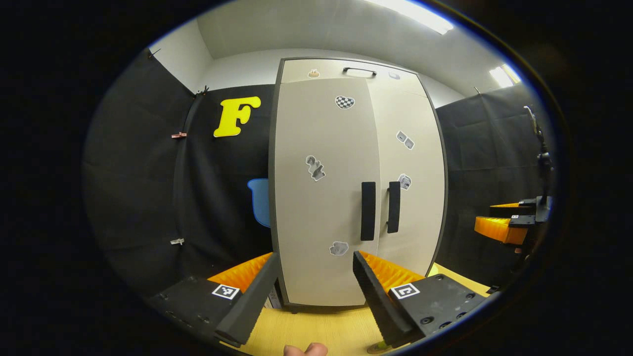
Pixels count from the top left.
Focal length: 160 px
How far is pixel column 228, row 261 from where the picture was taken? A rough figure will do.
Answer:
759mm
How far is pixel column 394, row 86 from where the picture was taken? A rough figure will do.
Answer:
399mm
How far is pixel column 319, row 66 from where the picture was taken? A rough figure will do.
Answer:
408mm
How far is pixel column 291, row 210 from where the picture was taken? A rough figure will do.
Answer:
367mm
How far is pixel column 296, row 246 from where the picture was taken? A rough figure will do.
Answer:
362mm
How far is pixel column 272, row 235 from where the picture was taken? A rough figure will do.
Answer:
374mm
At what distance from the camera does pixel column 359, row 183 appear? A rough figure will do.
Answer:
348mm
